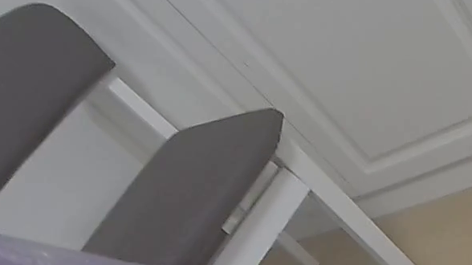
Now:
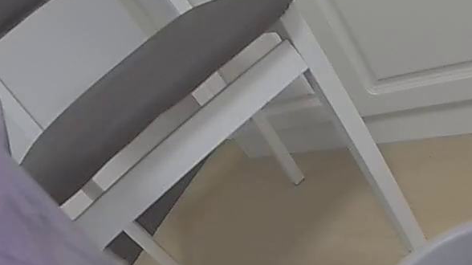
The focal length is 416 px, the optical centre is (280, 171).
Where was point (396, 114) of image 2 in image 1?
[395, 186]
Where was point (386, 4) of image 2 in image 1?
[364, 89]
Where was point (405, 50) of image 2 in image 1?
[392, 127]
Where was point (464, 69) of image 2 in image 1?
[452, 132]
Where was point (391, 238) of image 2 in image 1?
out of view
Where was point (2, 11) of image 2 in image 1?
out of view
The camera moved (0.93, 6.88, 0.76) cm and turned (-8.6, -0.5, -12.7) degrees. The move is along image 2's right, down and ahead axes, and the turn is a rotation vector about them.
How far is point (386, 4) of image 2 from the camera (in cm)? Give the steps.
Match in image 1: (364, 89)
Lens distortion: too large to triangulate
Depth ≈ 61.2 cm
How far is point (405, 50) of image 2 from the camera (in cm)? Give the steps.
Match in image 1: (392, 127)
Lens distortion: too large to triangulate
Depth ≈ 65.9 cm
